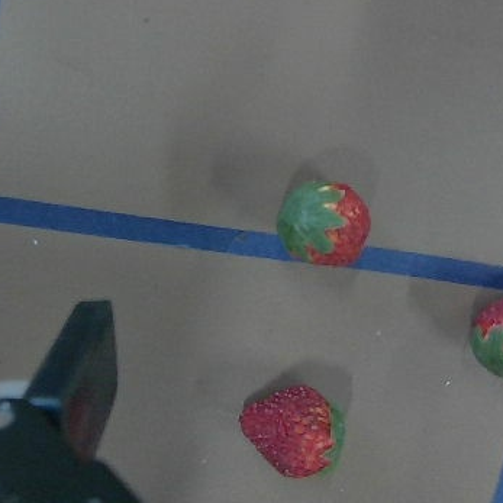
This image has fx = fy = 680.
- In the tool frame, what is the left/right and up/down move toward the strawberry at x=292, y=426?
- left by 4 mm, down by 77 mm
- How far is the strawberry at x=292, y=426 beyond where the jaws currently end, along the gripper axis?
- 73 mm
